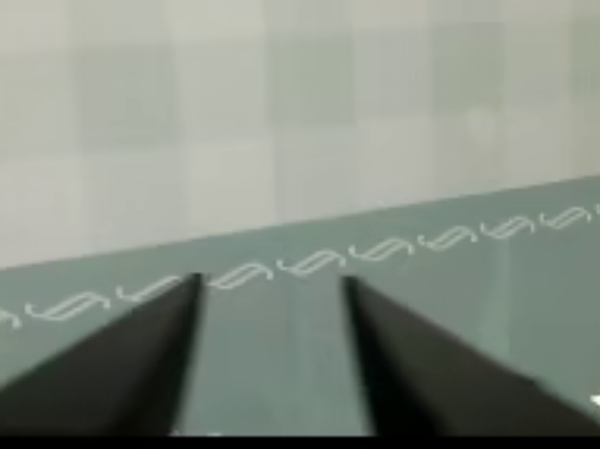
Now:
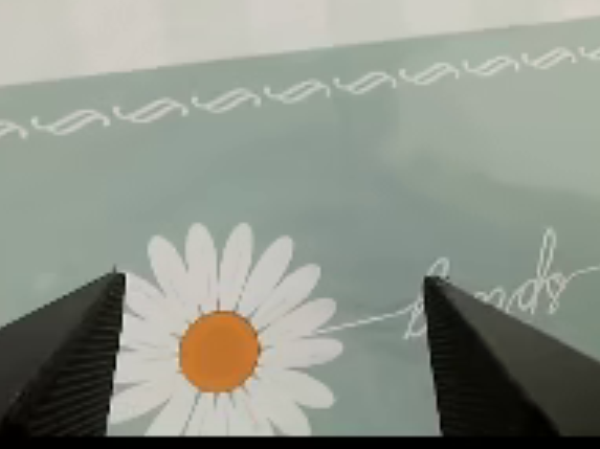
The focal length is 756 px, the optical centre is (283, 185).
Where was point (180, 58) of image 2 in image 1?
[106, 246]
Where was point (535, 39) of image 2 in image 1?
[495, 208]
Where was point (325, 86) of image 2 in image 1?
[266, 269]
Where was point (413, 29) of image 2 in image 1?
[366, 203]
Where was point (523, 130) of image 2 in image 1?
[473, 303]
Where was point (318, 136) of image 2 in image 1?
[256, 322]
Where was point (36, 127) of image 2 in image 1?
out of view
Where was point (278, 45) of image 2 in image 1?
[217, 227]
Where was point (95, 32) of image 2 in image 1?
[8, 222]
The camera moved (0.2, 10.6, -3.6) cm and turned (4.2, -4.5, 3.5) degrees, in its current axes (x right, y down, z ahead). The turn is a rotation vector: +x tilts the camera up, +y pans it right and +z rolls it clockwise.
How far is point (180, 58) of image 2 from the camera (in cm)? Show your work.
Same point in image 1: (106, 246)
Lens distortion: small
With the camera's turn undone = (106, 246) rotated by (-4.2, 4.5, -3.5) degrees = (172, 310)
Shift in y = 310 - 58 = 252 px
Pixels from centre = 310 - 185 = 125 px
Depth = (focal length * move down - pixels from centre * move ahead) / shift = (756 * 10.6 - 125 * (-3.6)) / 252 = (8013.6 - (-450)) / 252 = 8463.6 / 252 = 33.6 cm
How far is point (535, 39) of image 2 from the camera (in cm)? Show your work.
Same point in image 1: (495, 208)
Lens distortion: small
With the camera's turn undone = (495, 208) rotated by (-4.2, 4.5, -3.5) degrees = (564, 250)
Shift in y = 250 - 39 = 211 px
Pixels from centre = 250 - 185 = 65 px
Depth = (focal length * move down - pixels from centre * move ahead) / shift = (756 * 10.6 - 65 * (-3.6)) / 211 = (8013.6 - (-234)) / 211 = 8247.6 / 211 = 39.1 cm
